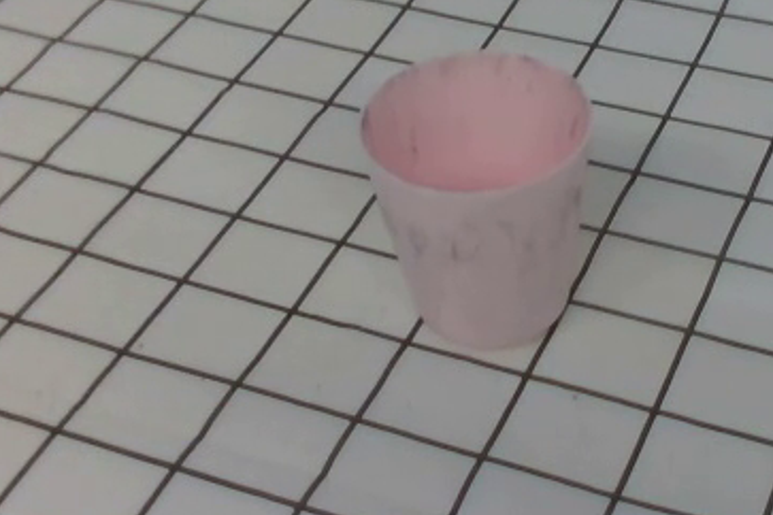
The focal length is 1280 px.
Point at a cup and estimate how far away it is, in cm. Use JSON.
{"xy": [478, 137], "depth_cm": 47.1}
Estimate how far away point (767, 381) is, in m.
0.47
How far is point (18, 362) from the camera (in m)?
0.49
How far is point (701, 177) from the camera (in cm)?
54.5
